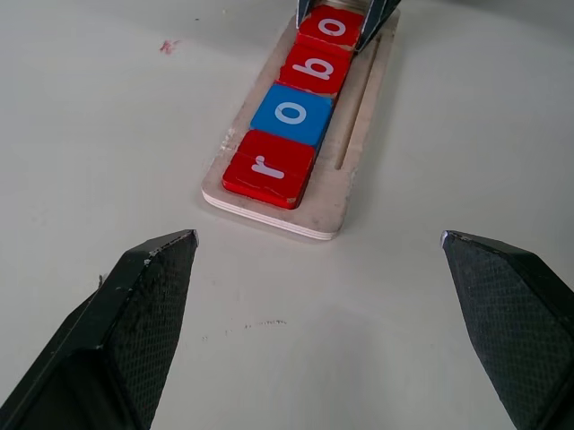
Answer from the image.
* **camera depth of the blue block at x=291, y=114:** 16 cm
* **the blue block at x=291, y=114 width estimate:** 3 cm
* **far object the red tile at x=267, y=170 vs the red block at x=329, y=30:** the red block
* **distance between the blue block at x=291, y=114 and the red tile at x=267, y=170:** 3 cm
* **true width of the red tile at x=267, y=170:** 3 cm
